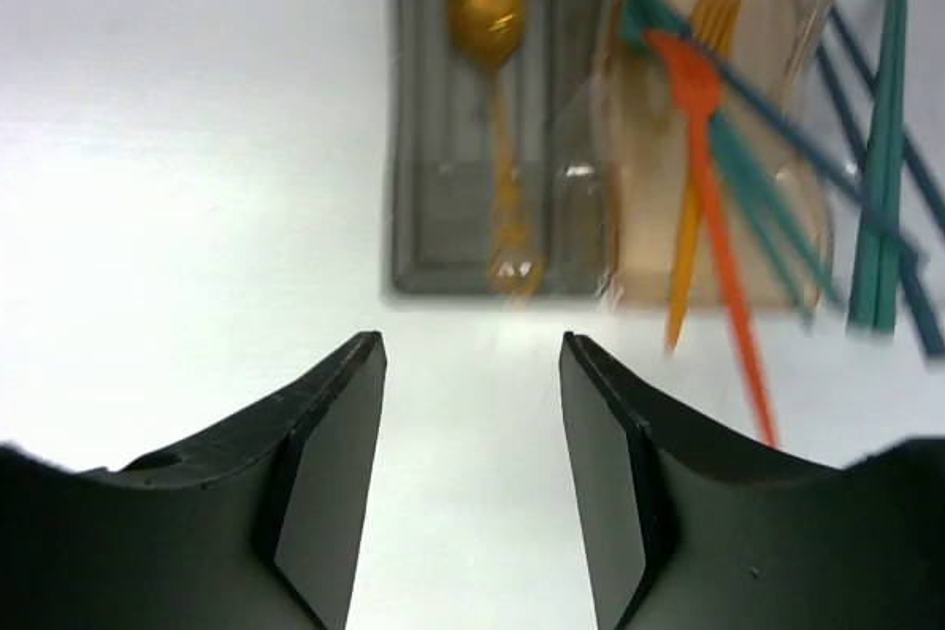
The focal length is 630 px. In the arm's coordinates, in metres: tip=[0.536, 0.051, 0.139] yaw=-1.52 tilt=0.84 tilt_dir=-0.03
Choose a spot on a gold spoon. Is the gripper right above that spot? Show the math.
Gold spoon: pixel (490, 24)
Spot straight below the gripper: (448, 301)
Error right in the image ≈ 0.018 m
Error up in the image ≈ 0.117 m
Image right, in the arm's axes = (cos(yaw), sin(yaw)) = (cos(-1.52), sin(-1.52)) = (0.051, -0.999)
Image up, in the arm's axes = (-sin(yaw), cos(yaw)) = (0.999, 0.051)
Move = error right * image right + error up * image up = 0.018 * (0.051, -0.999) + 0.117 * (0.999, 0.051) = (0.118, -0.012) m
Target = tip + move = (0.536, 0.051) + (0.118, -0.012) = (0.654, 0.039) m
Length of the move = sqrt(0.118^2 + (-0.012)^2) = 0.119 m
Lined up (within 0.02 m)? 0.119 >= 0.02, so no
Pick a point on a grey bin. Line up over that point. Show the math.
Grey bin: pixel (416, 199)
Spot straight below the gripper: (448, 301)
Error right in the image ≈ -0.014 m
Error up in the image ≈ 0.046 m
Image right, in the arm's axes = (cos(yaw), sin(yaw)) = (cos(-1.52), sin(-1.52)) = (0.051, -0.999)
Image up, in the arm's axes = (-sin(yaw), cos(yaw)) = (0.999, 0.051)
Move = error right * image right + error up * image up = -0.014 * (0.051, -0.999) + 0.046 * (0.999, 0.051) = (0.045, 0.016) m
Target = tip + move = (0.536, 0.051) + (0.045, 0.016) = (0.581, 0.067) m
Length of the move = sqrt(0.045^2 + 0.016^2) = 0.048 m
Already lined up (within 0.02 m)? 0.048 >= 0.02, so no
